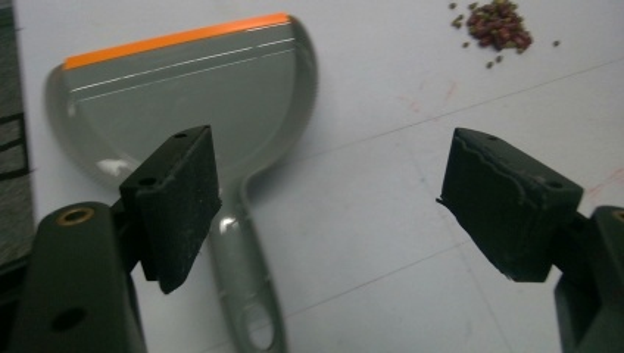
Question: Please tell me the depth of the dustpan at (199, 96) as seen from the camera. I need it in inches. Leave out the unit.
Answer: 9.3

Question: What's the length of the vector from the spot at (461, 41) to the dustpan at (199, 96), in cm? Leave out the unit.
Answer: 22.4

